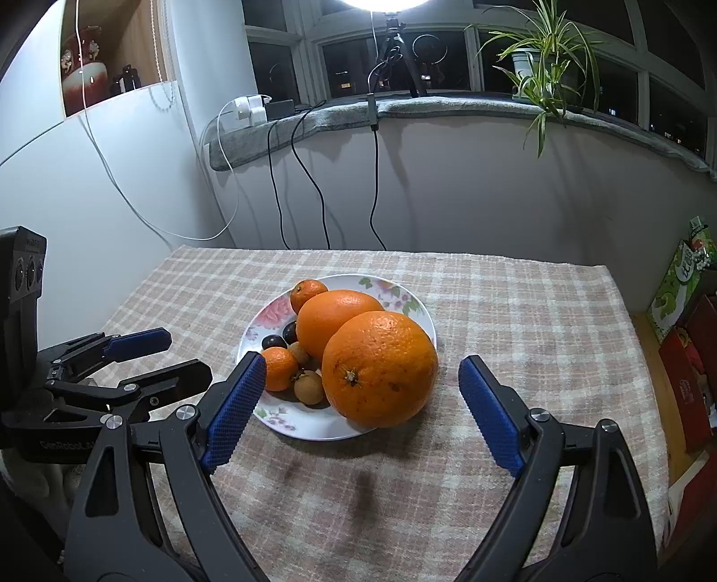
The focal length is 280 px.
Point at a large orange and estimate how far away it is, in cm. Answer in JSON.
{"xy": [379, 366], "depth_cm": 14.2}
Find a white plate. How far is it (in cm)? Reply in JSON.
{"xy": [280, 411], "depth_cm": 19.4}
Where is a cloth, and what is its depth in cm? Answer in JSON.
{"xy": [402, 502], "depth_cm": 14.4}
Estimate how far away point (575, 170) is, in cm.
35.1
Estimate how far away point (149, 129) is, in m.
0.397
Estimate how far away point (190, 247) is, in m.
0.514
